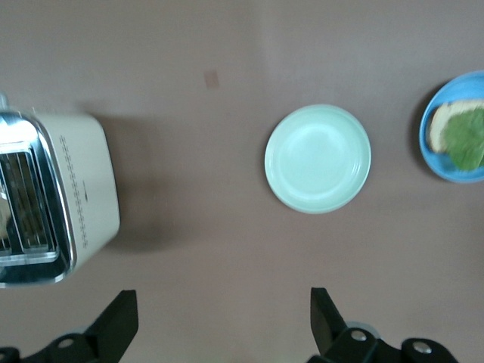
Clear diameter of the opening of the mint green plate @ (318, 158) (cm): 19 centimetres
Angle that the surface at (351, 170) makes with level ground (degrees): 13°
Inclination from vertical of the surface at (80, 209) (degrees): 3°
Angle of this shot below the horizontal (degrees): 79°
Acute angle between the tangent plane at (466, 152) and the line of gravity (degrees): 68°
